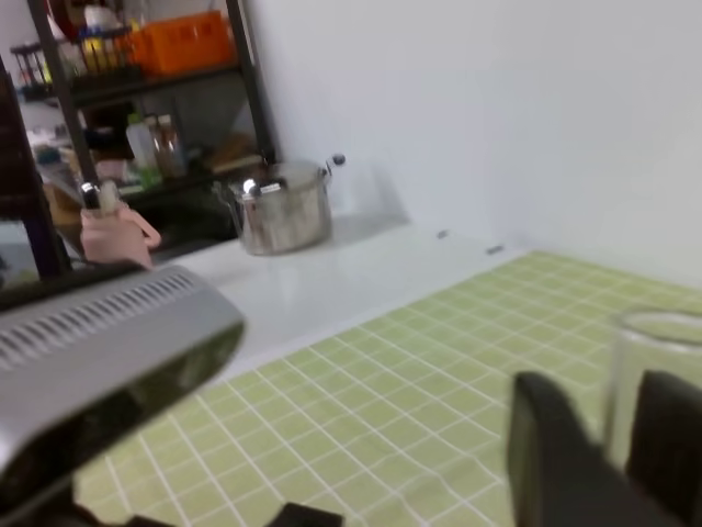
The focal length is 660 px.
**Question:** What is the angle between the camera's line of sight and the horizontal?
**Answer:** Roughly 18°.

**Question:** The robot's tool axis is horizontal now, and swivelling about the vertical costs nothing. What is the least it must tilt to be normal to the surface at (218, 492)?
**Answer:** Roughly 87°.

